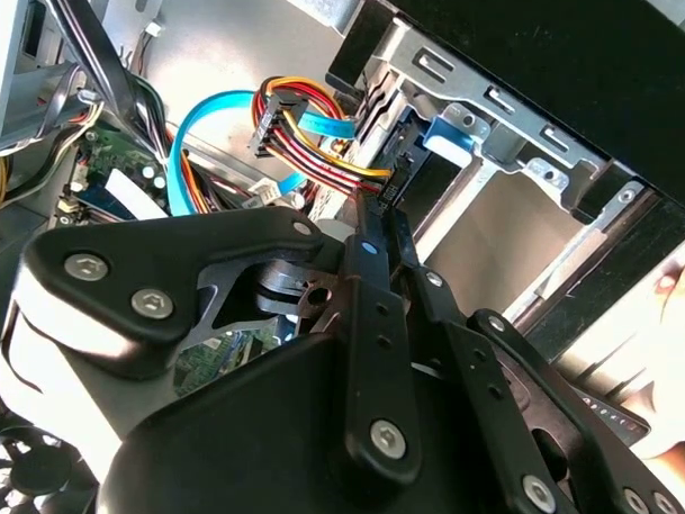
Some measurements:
Input: Which has the lower depth value, pixel (80, 239) or pixel (41, 100)? Use a full sentence.
Output: Of pixel (80, 239) and pixel (41, 100), the camera is closer to pixel (80, 239).
Input: Compared to pixel (325, 299), how much farther from the lens is pixel (20, 210)? Report lengths in cm. Use a full sentence.
Output: How much farther pixel (20, 210) is than pixel (325, 299) from the camera: 21.2cm.
Input: Where along the depth axis is pixel (542, 71), counting from the camera? Report lengths in cm. Use a full sentence.
Output: From the lens, pixel (542, 71) is about 12.3cm away.
Input: Guess how far pixel (134, 249) is from the lens. Report lengths in cm. Use a full sentence.
Output: In camera coordinates, pixel (134, 249) has a depth of 8.0cm.
Input: Please determine how far apart pixel (20, 210) and pixel (542, 71) are. Report lengths in cm. Use a full sentence.
Output: A straight line from pixel (20, 210) to pixel (542, 71) would be 36.0cm long.
Input: Find out if pixel (264, 412) is farther than 12cm from the camera
Answer yes or no.
Output: No
